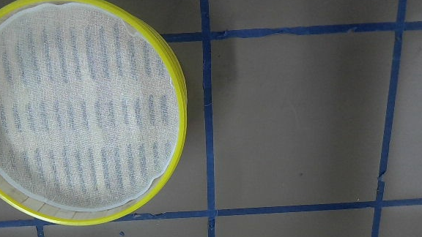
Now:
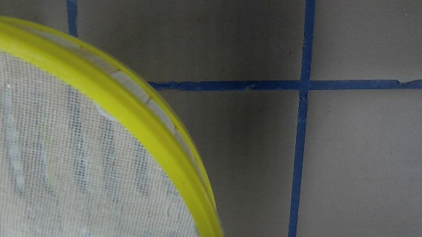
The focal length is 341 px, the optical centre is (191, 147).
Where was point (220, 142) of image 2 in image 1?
[324, 80]
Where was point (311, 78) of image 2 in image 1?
[406, 20]
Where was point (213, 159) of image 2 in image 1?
[317, 96]
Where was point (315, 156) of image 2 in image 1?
[407, 91]
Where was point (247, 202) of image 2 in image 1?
[345, 135]
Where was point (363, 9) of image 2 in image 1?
out of view
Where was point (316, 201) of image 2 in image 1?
[406, 132]
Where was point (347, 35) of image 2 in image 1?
out of view
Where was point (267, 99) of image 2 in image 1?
[367, 40]
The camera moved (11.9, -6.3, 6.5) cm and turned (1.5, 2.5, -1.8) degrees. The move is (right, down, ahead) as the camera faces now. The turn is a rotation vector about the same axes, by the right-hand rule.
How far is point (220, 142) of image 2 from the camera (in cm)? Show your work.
In image 1: (324, 80)
Lens distortion: small
Without the rotation = (324, 80) rotated by (-1.5, -2.5, 1.8) degrees = (308, 94)
Shift in x = 308 - 220 = 88 px
Pixels from centre = 308 - 191 = 117 px
Depth = (focal length × move right - pixels from centre × move ahead) / shift = (341 × 11.9 - 117 × 6.5) / 88 = (4057.9 - 760.5) / 88 = 3297.4 / 88 = 37.5 cm
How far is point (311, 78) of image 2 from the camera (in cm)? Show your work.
In image 1: (406, 20)
Lens distortion: small
Without the rotation = (406, 20) rotated by (-1.5, -2.5, 1.8) degrees = (388, 40)
Shift in x = 388 - 311 = 77 px
Pixels from centre = 388 - 191 = 197 px
Depth = (focal length × move right - pixels from centre × move ahead) / shift = (341 × 11.9 - 197 × 6.5) / 77 = (4057.9 - 1280.5) / 77 = 2777.4 / 77 = 36.1 cm
